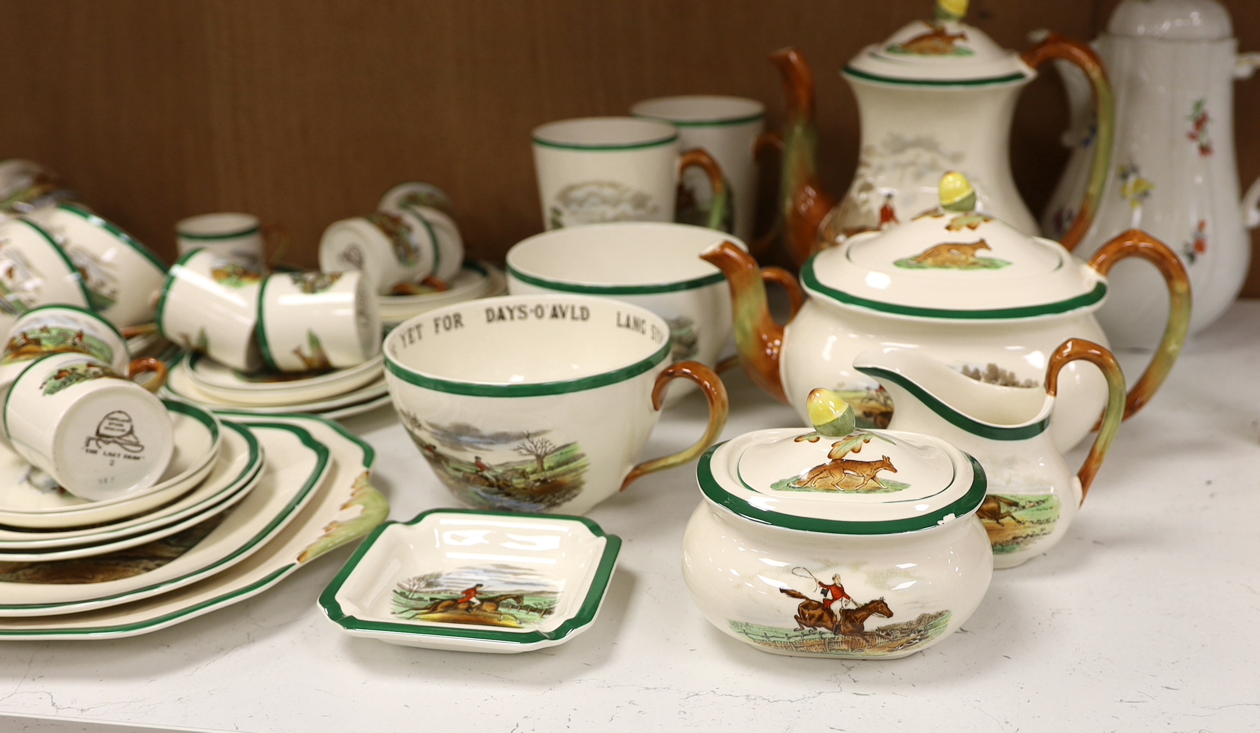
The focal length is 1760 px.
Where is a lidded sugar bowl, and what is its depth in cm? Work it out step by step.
Location: (837, 538)
Edges: (686, 535), (988, 540)
Span in pixels = sqrt((988 - 686)**2 + (540 - 535)**2) = 302 px
True span ~ 12.0 cm
Depth = focal length * true span / span in pixels = 1760 * 12.0 / 302 = 69.9 cm
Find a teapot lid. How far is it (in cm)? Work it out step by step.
Location: (954, 267)
Edges: (805, 262), (1103, 277)
Span in pixels = sqrt((1103 - 805)**2 + (277 - 262)**2) = 298 px
True span ~ 13.7 cm
Depth = focal length * true span / span in pixels = 1760 * 13.7 / 298 = 80.9 cm
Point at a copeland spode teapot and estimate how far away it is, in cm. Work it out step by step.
Location: (946, 309)
Edges: (735, 313), (1188, 309)
Span in pixels = sqrt((1188 - 735)**2 + (313 - 309)**2) = 453 px
True span ~ 21.0 cm
Depth = focal length * true span / span in pixels = 1760 * 21.0 / 453 = 81.6 cm
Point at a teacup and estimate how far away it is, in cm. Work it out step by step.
Location: (538, 398)
Edges: (390, 391), (725, 405)
Span in pixels = sqrt((725 - 390)**2 + (405 - 391)**2) = 335 px
True span ~ 15.5 cm
Depth = focal length * true span / span in pixels = 1760 * 15.5 / 335 = 81.4 cm
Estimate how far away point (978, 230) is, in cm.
81.9
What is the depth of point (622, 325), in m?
0.894
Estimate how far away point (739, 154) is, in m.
1.070
